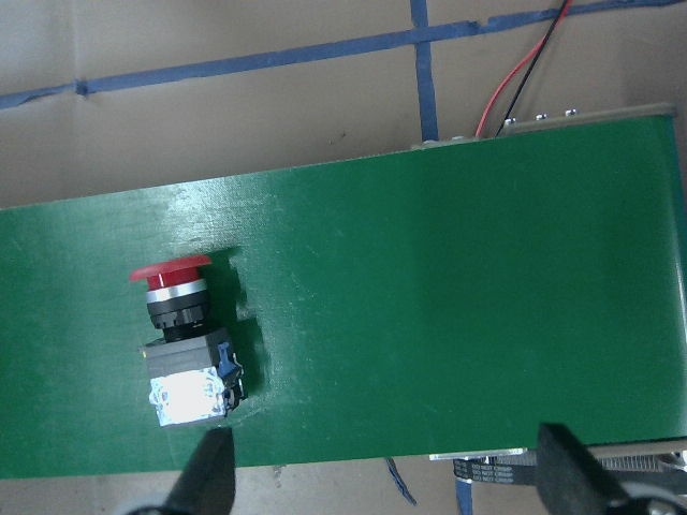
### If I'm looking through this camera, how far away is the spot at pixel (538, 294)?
The camera sees the spot at pixel (538, 294) at a depth of 24.2 cm.

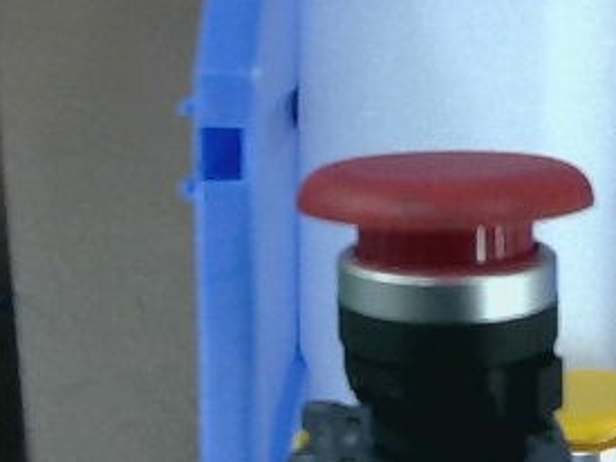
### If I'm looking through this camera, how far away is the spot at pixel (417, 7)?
The camera sees the spot at pixel (417, 7) at a depth of 30.1 cm.

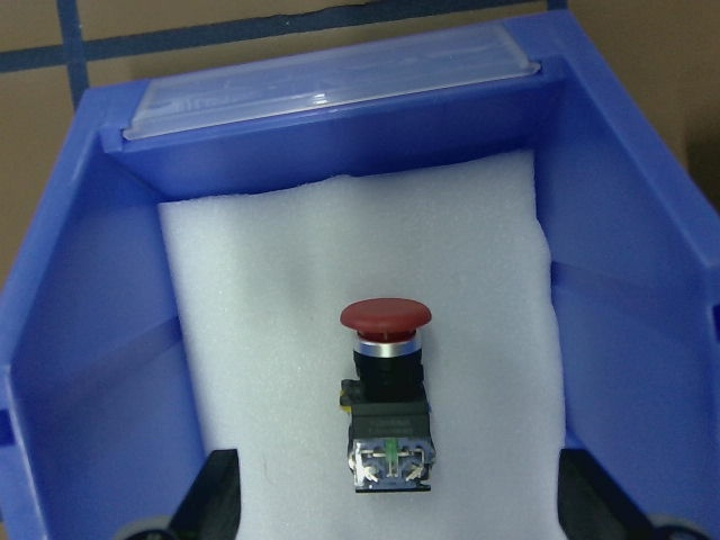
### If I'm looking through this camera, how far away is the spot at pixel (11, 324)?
The camera sees the spot at pixel (11, 324) at a depth of 14.5 cm.

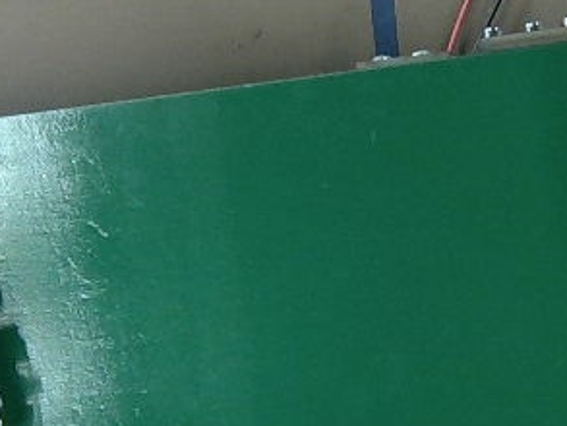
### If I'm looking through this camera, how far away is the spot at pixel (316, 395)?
The camera sees the spot at pixel (316, 395) at a depth of 32.4 cm.

